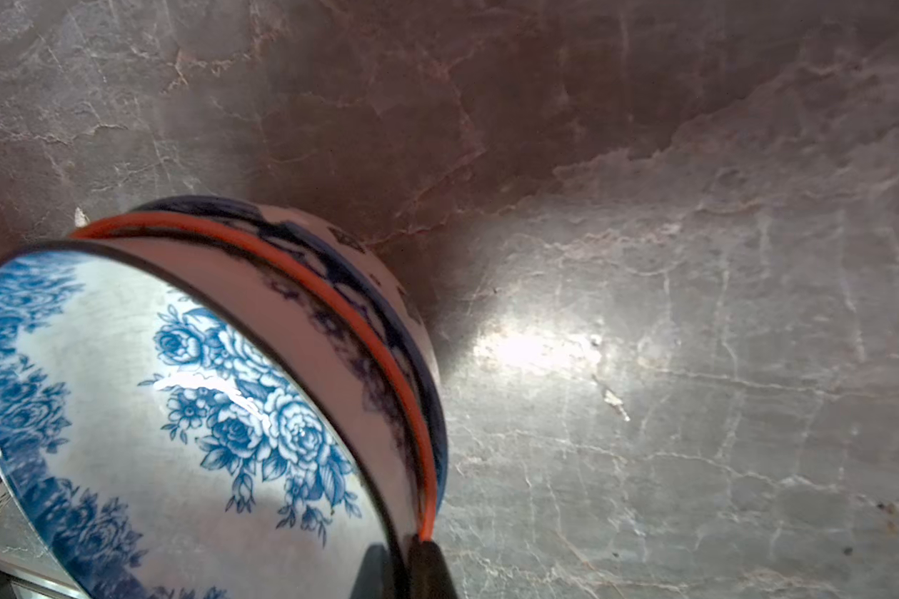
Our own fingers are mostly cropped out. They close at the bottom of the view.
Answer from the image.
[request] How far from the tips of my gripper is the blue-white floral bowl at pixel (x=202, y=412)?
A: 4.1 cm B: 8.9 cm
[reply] B
